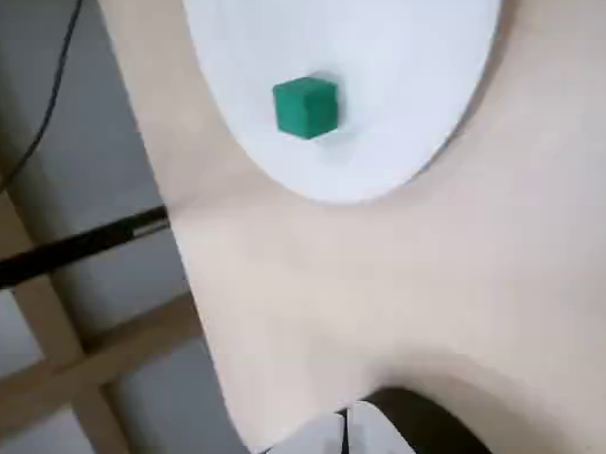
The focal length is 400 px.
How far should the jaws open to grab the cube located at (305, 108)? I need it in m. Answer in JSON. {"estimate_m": 0.025}
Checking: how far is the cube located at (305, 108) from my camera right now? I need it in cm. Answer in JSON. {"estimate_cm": 15.1}
